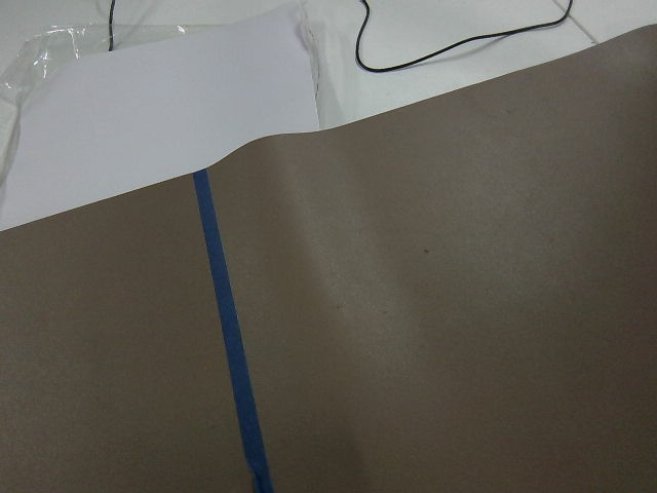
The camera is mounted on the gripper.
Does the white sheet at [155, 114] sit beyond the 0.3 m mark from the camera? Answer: Yep.
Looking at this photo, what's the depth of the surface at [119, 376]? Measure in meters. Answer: Around 0.264 m.
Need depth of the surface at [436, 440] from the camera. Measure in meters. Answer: Around 0.228 m.
